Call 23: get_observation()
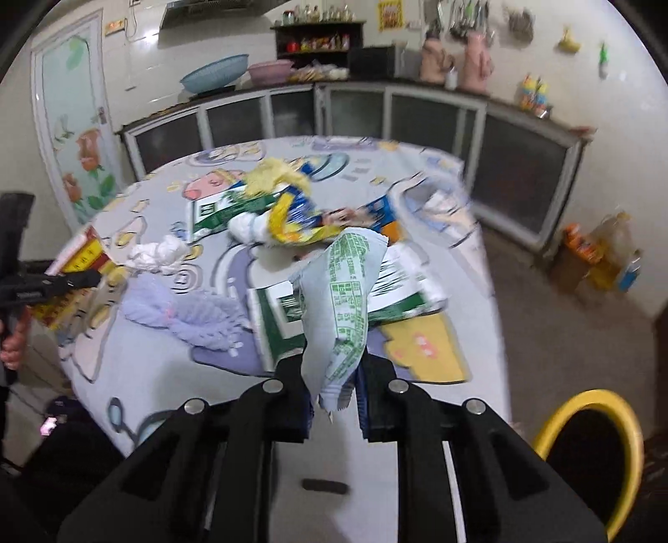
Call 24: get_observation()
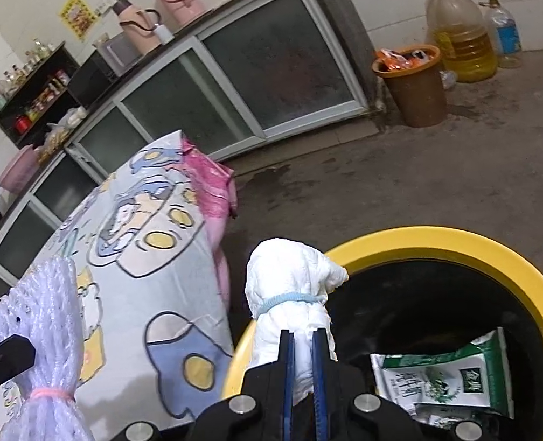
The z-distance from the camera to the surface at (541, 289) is 16.2 cm.
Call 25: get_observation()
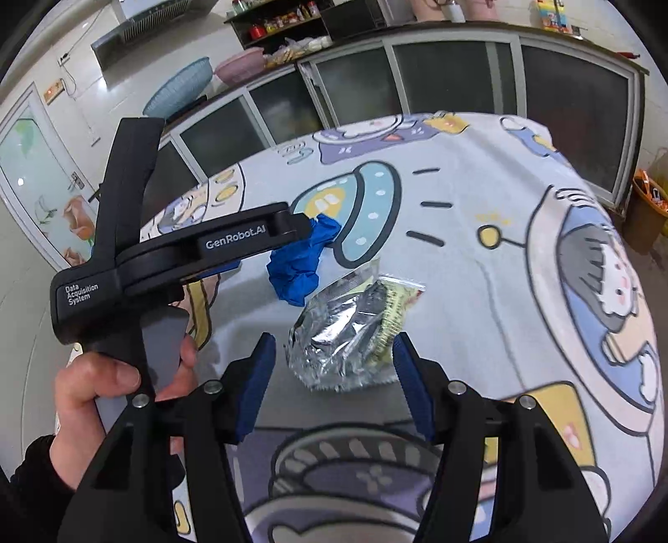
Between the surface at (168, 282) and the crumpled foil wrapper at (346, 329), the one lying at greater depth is the crumpled foil wrapper at (346, 329).
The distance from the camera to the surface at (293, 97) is 134.9 cm.
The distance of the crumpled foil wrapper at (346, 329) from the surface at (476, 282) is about 10.3 cm.
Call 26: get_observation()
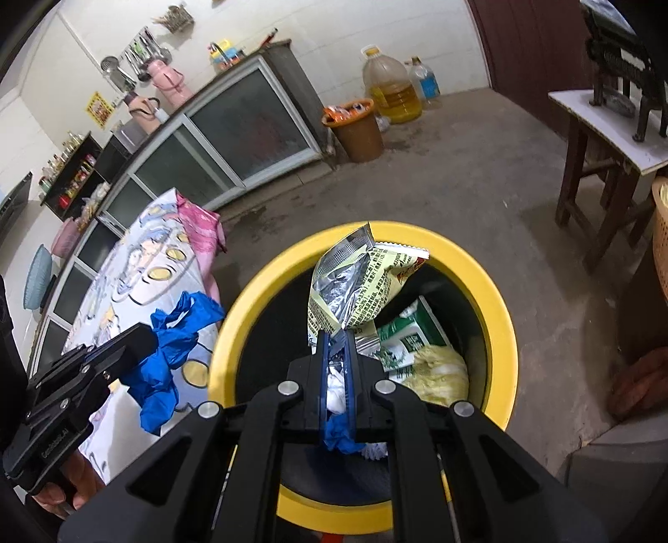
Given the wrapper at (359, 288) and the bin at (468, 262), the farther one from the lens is the bin.
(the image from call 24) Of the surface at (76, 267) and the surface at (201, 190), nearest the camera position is the surface at (76, 267).
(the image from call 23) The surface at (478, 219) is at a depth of 119.0 cm.
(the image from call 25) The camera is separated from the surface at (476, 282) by 15.9 cm.
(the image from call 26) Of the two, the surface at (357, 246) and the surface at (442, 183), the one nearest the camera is the surface at (357, 246).
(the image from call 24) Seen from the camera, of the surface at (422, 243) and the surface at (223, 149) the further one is the surface at (223, 149).
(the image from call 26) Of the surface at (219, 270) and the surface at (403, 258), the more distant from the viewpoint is the surface at (219, 270).
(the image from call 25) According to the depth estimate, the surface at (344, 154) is 33.6 cm from the camera.
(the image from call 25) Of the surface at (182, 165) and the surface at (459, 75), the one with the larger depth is the surface at (182, 165).
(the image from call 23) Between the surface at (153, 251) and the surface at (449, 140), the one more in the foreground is the surface at (153, 251).
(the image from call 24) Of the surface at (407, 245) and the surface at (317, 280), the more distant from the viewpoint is the surface at (407, 245).
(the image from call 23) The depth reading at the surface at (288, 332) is 19.5 cm.
